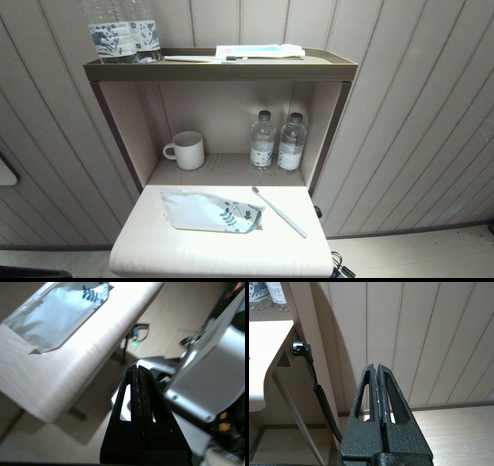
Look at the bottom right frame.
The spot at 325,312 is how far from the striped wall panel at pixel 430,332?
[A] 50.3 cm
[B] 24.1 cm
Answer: A
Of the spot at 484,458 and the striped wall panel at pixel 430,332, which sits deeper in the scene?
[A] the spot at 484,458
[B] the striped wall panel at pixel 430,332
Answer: A
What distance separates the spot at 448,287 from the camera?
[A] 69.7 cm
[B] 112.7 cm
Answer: A
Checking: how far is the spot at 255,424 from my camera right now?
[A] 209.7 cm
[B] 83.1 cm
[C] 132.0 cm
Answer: C
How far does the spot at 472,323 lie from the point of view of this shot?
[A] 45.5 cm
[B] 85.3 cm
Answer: B
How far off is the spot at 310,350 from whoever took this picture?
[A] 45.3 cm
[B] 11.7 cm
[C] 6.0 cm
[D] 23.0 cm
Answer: A
